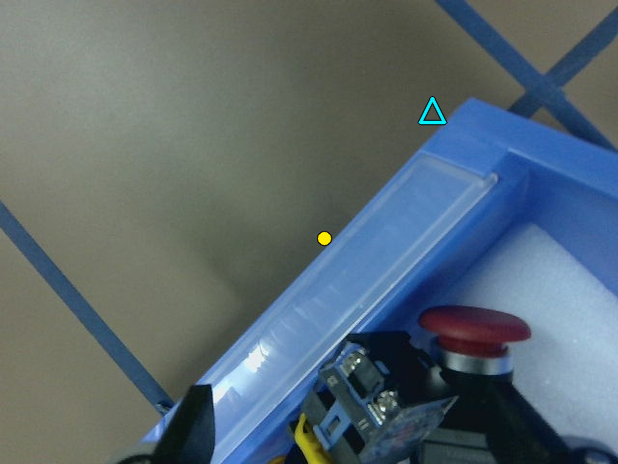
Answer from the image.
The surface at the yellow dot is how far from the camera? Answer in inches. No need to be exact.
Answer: Roughly 9 inches from the viewpoint.
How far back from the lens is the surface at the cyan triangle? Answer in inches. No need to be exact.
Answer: Close to 8 inches.
